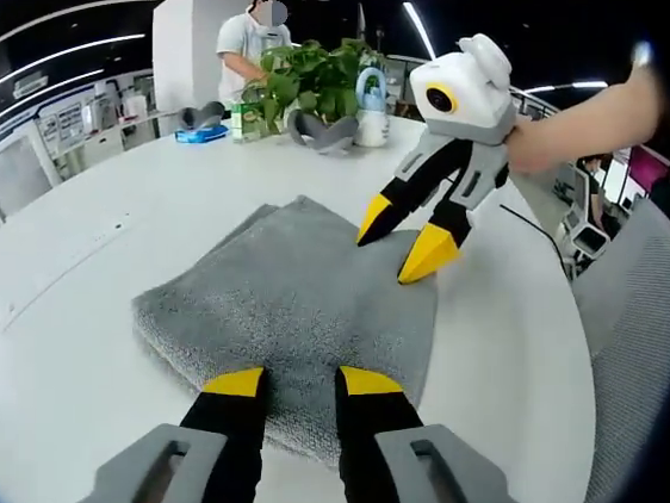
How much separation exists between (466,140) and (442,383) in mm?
187

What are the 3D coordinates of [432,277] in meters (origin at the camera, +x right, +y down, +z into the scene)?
(0.083, 0.021, 0.204)

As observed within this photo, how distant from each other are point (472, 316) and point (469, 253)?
9.9 centimetres

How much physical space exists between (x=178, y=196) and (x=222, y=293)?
0.268 meters

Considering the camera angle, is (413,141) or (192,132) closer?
(192,132)

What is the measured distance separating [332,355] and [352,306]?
3.6 centimetres

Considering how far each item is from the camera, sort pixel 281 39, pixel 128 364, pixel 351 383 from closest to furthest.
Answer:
pixel 351 383
pixel 128 364
pixel 281 39

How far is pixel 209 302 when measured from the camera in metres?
0.132

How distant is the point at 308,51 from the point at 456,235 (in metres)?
0.565

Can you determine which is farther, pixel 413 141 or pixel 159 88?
pixel 159 88

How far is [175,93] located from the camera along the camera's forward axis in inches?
89.56

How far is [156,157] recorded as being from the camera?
0.500 meters

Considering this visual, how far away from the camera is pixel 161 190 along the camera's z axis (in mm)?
337

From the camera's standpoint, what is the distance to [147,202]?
0.302 metres

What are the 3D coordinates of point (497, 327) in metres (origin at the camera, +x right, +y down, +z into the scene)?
(0.141, 0.063, 0.177)

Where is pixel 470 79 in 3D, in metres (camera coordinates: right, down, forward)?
(0.098, -0.120, 0.127)

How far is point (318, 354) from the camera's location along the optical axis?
12.5cm

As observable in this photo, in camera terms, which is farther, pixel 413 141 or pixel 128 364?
pixel 413 141

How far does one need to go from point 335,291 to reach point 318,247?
0.046 meters

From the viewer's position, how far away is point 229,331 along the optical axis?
0.123 meters

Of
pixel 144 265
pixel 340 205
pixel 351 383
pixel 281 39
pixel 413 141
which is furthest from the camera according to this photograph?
pixel 281 39

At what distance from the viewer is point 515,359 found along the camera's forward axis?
5.90 inches

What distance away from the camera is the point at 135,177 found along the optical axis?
392 mm
